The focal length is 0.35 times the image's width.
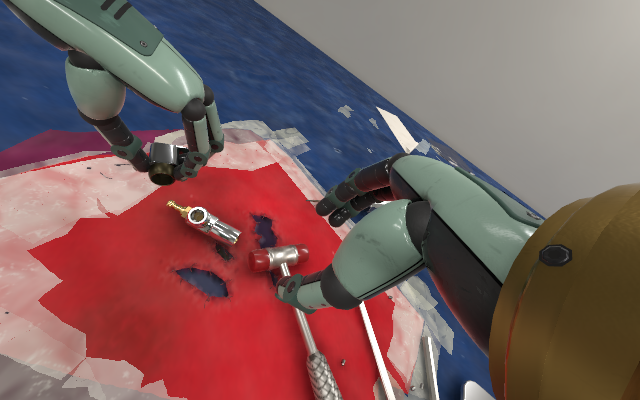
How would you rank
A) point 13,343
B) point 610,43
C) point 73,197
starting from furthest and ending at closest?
point 610,43 → point 73,197 → point 13,343

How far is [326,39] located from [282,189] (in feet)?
3.633

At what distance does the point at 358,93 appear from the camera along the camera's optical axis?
951 millimetres

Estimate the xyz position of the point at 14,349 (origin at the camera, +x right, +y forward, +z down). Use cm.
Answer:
(-18.9, 14.9, 9.2)

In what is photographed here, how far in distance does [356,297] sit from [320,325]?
0.611ft

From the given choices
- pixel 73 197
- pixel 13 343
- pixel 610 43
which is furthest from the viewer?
pixel 610 43

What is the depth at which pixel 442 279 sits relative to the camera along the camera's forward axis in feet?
0.200

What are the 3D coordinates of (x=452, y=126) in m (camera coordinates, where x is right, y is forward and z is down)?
(0.579, 1.050, -0.321)

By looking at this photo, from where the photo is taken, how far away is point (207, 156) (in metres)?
0.179

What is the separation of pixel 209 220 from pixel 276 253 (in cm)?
7.5

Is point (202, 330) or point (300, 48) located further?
point (300, 48)

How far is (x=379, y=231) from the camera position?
7.7 cm

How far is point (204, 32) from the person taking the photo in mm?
640

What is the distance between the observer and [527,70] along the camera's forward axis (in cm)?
86.8

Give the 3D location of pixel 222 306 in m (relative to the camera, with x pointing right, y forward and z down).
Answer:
(-0.088, 0.217, 0.096)

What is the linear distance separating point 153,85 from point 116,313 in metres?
0.168

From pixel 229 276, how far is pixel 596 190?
132.1 cm

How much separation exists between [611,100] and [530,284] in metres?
1.256

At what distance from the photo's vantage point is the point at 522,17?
32.39 inches

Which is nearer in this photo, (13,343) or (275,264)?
(13,343)

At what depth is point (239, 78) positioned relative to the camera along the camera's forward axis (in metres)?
0.552

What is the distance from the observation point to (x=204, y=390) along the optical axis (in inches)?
6.88

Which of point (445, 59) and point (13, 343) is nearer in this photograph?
point (13, 343)
